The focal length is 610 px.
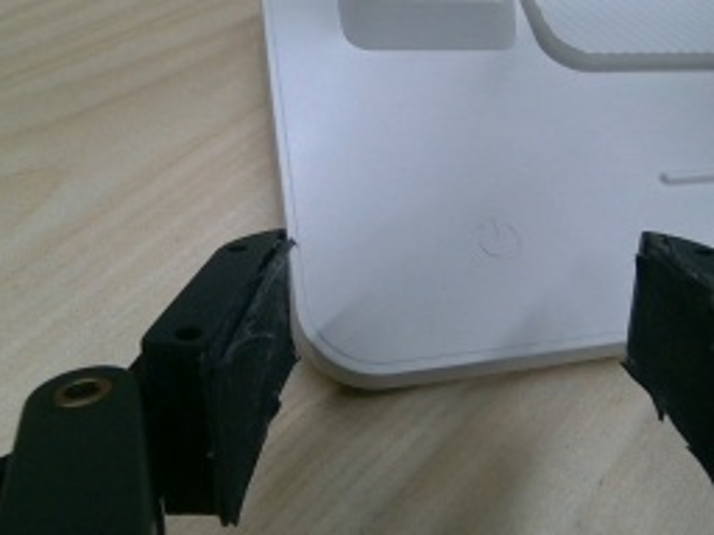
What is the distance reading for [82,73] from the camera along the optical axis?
6.42 inches

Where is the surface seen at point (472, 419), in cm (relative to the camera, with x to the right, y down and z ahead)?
(2.4, 3.1, 12.3)

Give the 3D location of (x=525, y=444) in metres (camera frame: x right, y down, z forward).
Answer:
(0.034, 0.036, 0.122)

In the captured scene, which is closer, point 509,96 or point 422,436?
point 422,436

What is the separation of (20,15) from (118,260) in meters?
0.087

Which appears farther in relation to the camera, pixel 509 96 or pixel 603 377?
pixel 509 96

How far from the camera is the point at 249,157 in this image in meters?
0.154

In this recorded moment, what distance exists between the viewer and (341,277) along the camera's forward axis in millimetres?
116

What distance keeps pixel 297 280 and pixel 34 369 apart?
0.178ft

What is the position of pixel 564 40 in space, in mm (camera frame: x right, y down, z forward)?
(56, -61, 155)

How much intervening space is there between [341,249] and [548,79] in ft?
0.264

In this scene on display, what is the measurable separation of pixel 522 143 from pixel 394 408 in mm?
69

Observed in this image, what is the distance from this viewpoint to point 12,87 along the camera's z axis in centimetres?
15.8

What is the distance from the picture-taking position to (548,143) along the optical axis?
0.465ft

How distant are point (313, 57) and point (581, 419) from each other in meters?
0.106

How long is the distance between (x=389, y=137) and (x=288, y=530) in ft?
0.273

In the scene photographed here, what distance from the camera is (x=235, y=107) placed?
0.533 feet

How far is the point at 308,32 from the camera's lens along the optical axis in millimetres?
157

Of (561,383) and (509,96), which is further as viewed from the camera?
(509,96)

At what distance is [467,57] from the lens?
15.7 cm

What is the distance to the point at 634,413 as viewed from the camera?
0.126 m
